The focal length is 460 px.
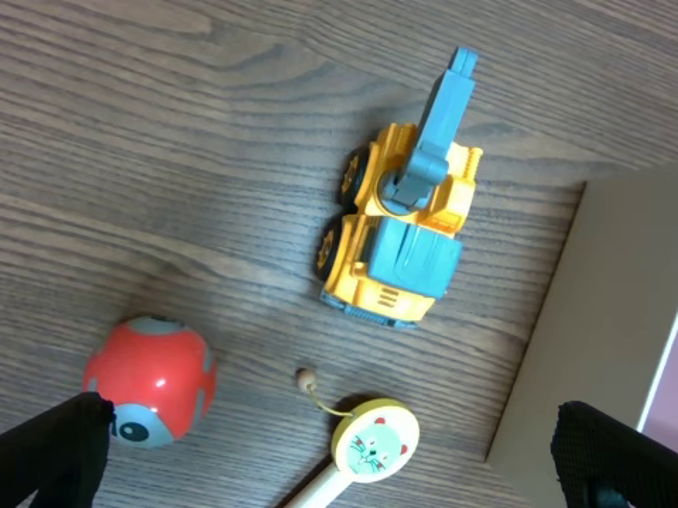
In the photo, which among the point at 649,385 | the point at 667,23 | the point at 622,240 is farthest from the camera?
the point at 667,23

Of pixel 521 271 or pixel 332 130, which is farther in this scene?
pixel 521 271

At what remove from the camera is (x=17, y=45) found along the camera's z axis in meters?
0.23

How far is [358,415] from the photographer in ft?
0.79

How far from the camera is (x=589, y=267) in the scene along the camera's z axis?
26.8 cm

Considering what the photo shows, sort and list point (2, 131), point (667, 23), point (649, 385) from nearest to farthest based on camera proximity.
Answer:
point (649, 385) < point (2, 131) < point (667, 23)

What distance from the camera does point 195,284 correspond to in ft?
0.81

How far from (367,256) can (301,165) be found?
83 mm

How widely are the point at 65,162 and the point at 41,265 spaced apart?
5.5cm

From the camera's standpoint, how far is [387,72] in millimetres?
268

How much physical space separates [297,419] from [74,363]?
0.12m

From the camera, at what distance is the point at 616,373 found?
0.22 meters

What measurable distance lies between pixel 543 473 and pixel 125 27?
32.0 centimetres

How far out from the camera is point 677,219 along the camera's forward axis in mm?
224

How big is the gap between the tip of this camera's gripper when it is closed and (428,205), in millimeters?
139

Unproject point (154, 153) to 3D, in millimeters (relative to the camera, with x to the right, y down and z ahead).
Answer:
(-98, -54, 243)

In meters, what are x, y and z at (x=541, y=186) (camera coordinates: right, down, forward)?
(0.127, -0.042, 0.289)

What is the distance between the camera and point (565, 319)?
0.27m

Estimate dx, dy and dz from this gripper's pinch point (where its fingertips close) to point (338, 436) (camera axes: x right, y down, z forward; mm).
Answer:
(2, 63, 147)

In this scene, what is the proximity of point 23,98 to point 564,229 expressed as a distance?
1.041ft

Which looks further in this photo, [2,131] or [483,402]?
[483,402]

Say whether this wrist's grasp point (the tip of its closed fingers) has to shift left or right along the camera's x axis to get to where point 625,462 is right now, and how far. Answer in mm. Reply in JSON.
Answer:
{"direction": "right", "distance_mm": 48}

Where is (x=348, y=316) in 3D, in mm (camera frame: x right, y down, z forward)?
(5, 36, 264)

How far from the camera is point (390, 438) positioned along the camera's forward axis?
25.0cm

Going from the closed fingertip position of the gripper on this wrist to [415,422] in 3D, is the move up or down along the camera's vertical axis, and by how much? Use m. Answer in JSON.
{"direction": "down", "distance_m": 0.059}

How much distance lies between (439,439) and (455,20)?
0.25 meters

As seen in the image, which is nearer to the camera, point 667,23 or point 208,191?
point 208,191
